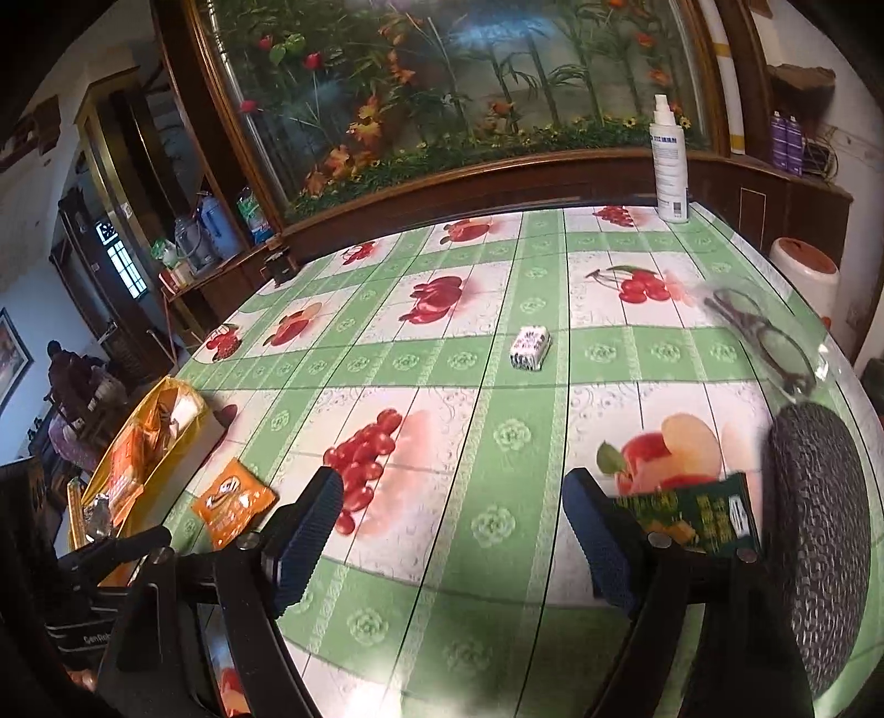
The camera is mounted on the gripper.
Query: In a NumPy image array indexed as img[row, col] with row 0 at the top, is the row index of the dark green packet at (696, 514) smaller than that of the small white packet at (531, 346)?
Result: No.
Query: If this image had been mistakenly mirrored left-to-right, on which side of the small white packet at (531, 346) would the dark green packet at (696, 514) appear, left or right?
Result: Left.
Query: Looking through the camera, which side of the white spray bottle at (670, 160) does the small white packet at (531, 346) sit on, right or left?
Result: Left.
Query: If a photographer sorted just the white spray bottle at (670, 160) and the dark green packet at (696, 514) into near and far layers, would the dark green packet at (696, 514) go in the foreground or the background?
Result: The foreground.
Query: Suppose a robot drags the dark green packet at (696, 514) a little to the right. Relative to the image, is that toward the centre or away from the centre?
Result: Away from the centre.
